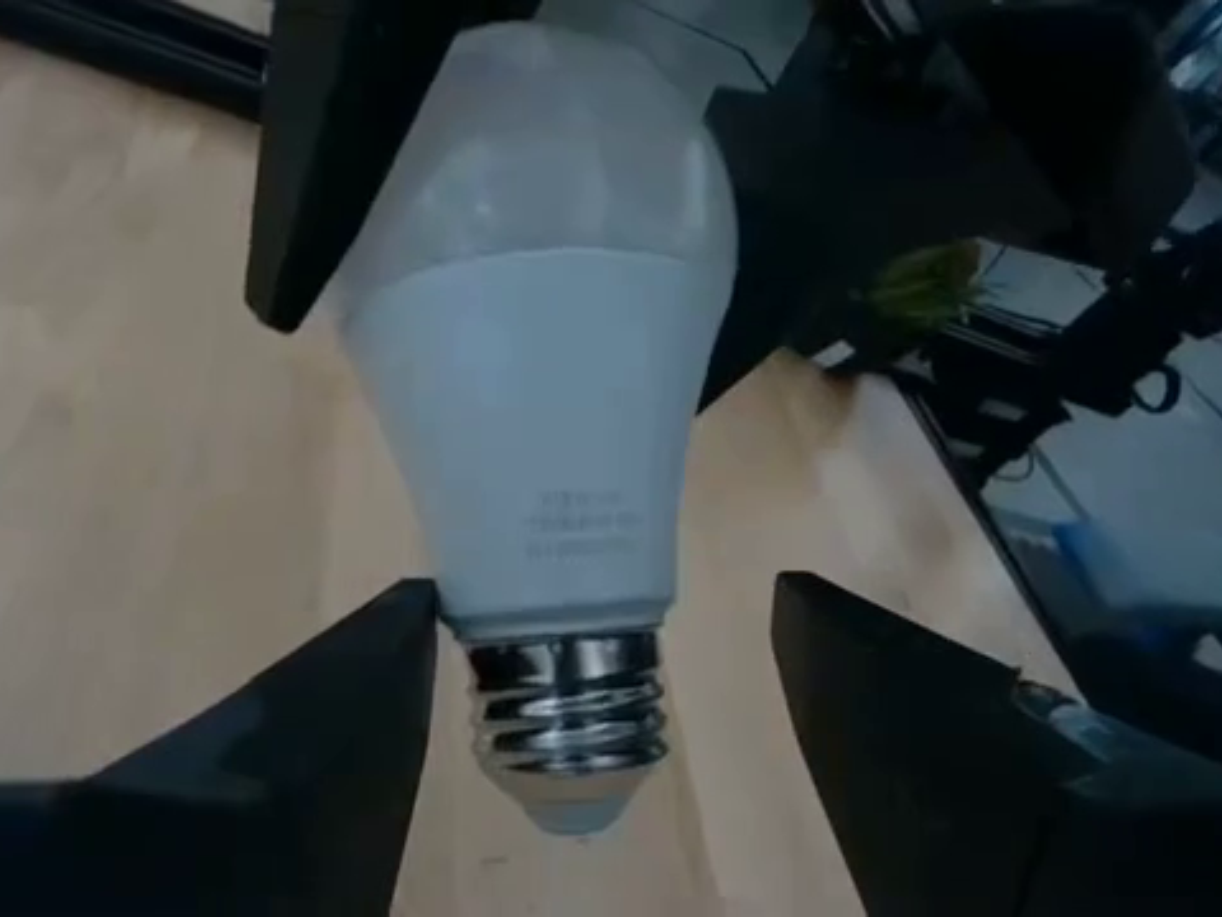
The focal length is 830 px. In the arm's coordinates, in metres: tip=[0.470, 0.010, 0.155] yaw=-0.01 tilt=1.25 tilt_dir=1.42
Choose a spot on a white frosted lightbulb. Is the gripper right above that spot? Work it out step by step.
White frosted lightbulb: at (535, 383)
Spot straight below the gripper: (603, 609)
Error right in the image: about -0.020 m
Error up in the image: about 0.009 m
Image right, in the arm's axes = (cos(yaw), sin(yaw)) = (cos(-0.01), sin(-0.01)) = (1.000, -0.010)
Image up, in the arm's axes = (-sin(yaw), cos(yaw)) = (0.010, 1.000)
Move = error right * image right + error up * image up = -0.020 * (1.000, -0.010) + 0.009 * (0.010, 1.000) = (-0.020, 0.009) m
New position = tip + move = (0.470, 0.010) + (-0.020, 0.009) = (0.450, 0.019) m
Length of the move = sqrt((-0.020)^2 + 0.009^2) = 0.022 m
Lined up (within 0.02 m)? 0.022 >= 0.02, so no
